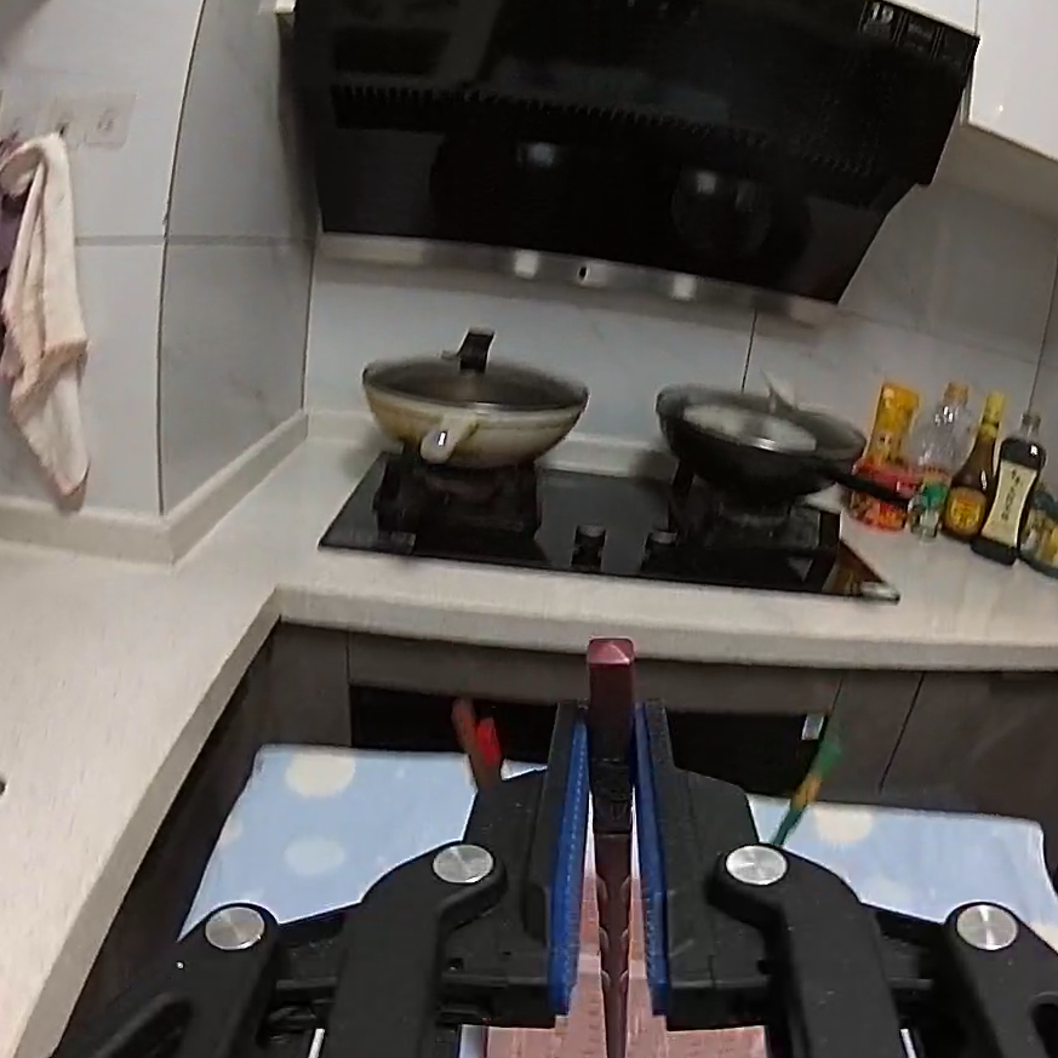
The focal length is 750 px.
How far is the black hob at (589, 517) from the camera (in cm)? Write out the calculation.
Real span ≈ 71.6 cm
Edge pixels: (350, 496), (841, 540)
Apparent span = √((841 − 350)² + (540 − 496)²) = 493 px
Depth = focal length × real span / apparent span = 750 × 71.6 / 493 = 108.9 cm
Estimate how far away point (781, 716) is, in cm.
89.8
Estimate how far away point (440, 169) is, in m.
1.028
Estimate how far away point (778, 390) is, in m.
1.041
